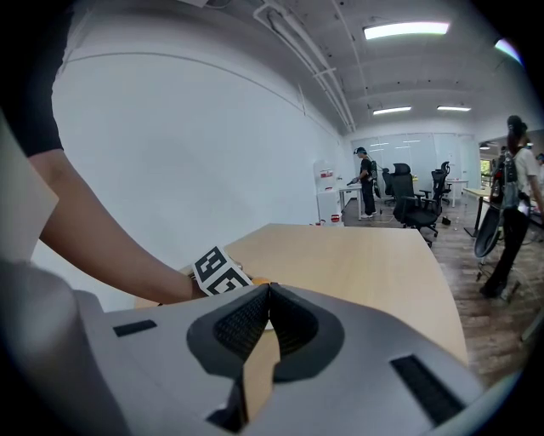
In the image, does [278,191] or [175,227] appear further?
[278,191]

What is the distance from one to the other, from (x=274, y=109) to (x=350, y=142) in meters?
4.086

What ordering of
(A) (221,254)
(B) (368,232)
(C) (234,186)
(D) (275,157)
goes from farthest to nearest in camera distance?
1. (D) (275,157)
2. (C) (234,186)
3. (B) (368,232)
4. (A) (221,254)

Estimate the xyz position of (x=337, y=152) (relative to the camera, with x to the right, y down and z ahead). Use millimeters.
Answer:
(1848, -1884, 3145)

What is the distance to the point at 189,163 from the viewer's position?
576mm

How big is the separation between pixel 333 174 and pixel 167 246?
6.435 ft

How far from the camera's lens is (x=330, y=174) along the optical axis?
1.673m

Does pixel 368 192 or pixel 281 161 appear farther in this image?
pixel 368 192

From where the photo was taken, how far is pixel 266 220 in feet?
3.436

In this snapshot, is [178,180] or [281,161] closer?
[178,180]

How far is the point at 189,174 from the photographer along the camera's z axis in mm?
587

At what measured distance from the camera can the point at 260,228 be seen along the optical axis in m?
0.993

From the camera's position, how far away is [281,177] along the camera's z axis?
119.4 cm

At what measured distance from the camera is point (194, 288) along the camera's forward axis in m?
0.171

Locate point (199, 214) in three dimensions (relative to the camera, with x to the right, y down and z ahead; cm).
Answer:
(-39.1, -2.7, 63.8)

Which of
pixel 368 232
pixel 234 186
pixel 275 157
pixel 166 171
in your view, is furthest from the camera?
pixel 275 157

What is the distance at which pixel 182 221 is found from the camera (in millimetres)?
571

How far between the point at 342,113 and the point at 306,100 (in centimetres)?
155.3

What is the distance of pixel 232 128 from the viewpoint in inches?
29.75

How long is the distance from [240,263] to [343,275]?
409 mm

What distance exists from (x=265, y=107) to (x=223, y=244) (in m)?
1.248

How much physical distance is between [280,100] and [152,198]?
1.567 meters

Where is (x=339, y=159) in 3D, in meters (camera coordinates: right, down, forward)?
(1.922, -1.692, 3.227)
